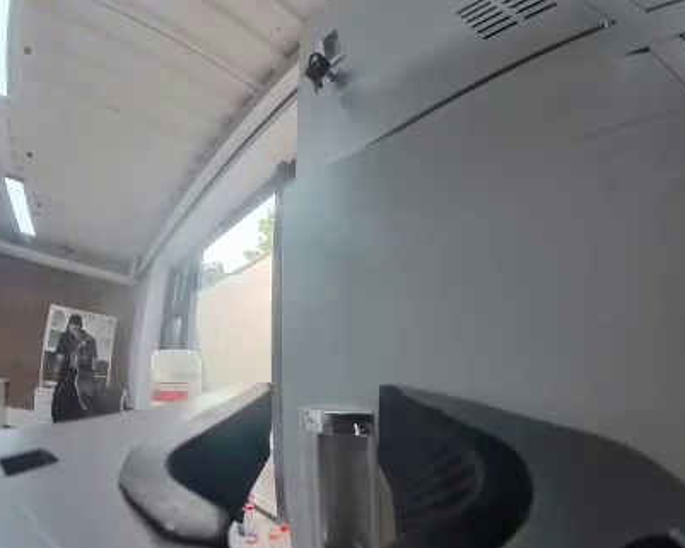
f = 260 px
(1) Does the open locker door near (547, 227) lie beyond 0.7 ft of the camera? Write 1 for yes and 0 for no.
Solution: 0
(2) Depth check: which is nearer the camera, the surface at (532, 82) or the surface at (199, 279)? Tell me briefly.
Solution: Pretty sure it's the surface at (532, 82).
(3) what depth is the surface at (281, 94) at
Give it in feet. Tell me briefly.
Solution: Estimated at 4.3 ft.
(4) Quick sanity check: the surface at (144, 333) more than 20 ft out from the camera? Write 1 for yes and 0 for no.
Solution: 0
